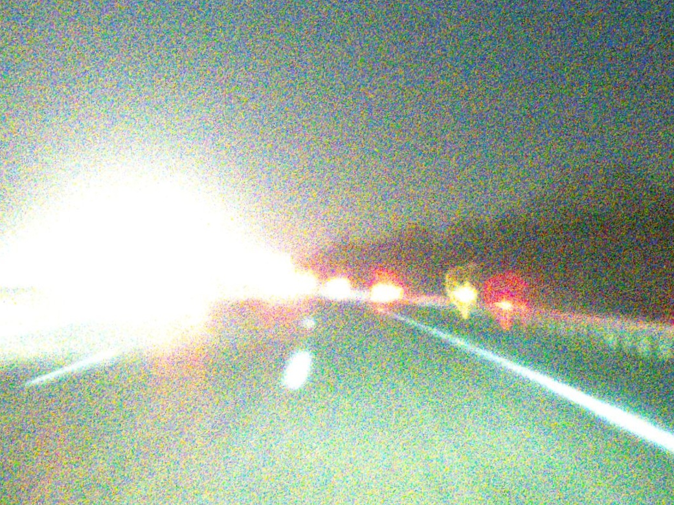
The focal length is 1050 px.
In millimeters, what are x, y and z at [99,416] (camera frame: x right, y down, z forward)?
(-2597, 1717, 11565)

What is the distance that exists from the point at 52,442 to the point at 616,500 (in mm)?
5107

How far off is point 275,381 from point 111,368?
10.4 feet

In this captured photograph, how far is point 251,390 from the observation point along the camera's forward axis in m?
14.5

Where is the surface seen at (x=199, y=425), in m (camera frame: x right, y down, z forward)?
(-1.41, 1.70, 10.83)

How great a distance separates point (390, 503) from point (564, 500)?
1228 mm

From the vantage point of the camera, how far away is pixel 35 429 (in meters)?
10.5

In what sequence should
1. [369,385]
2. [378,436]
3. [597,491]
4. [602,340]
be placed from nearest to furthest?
1. [597,491]
2. [378,436]
3. [369,385]
4. [602,340]

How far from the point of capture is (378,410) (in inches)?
479

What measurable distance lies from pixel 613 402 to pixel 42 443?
22.5 ft

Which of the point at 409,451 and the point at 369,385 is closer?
the point at 409,451

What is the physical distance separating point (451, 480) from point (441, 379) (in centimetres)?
817

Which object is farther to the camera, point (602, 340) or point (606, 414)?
point (602, 340)

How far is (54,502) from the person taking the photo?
7.18 m

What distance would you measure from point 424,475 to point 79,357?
1193cm

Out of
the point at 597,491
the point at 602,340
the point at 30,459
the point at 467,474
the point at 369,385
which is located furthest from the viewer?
the point at 602,340

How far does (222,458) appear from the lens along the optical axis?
8.86m

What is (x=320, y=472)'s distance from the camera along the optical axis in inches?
321

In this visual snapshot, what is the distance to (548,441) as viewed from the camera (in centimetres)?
986

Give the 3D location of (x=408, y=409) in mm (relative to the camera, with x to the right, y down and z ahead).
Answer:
(837, 1748, 12135)

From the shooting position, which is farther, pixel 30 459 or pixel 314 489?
pixel 30 459

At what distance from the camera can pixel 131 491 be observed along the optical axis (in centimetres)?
753

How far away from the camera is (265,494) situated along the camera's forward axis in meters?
7.46
